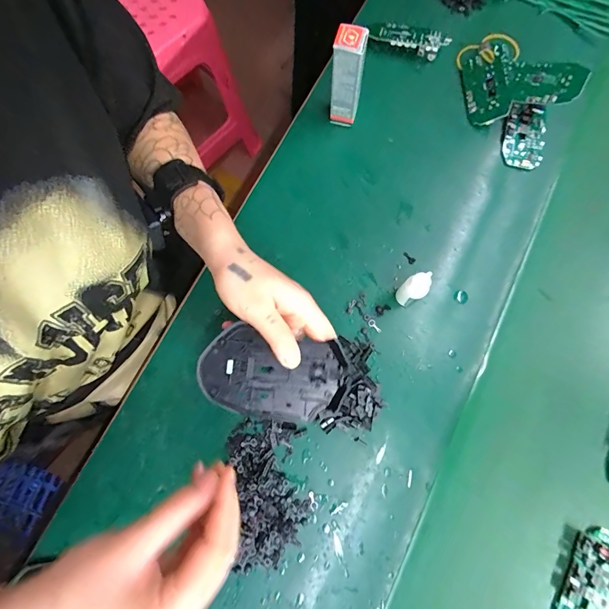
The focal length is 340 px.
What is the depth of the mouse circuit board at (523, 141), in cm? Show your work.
Opposite edges: (527, 103), (520, 170)
Real size: about 7.6 cm
Apparent size = sqrt((527 - 520)^2 + (170 - 103)^2) = 67 px
Distance from the camera = focal length * real size / apparent size = 340 * 7.6 / 67 = 38.6 cm
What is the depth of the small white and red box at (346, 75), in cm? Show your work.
Opposite edges: (353, 24), (338, 124)
Real size: about 10.6 cm
Apparent size = sqrt((353 - 338)^2 + (124 - 24)^2) = 101 px
Distance from the camera = focal length * real size / apparent size = 340 * 10.6 / 101 = 35.7 cm
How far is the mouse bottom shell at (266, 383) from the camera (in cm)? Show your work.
Opposite edges: (197, 360), (338, 389)
Real size: about 11.7 cm
Apparent size = sqrt((338 - 197)^2 + (389 - 360)^2) = 144 px
Distance from the camera = focal length * real size / apparent size = 340 * 11.7 / 144 = 27.6 cm
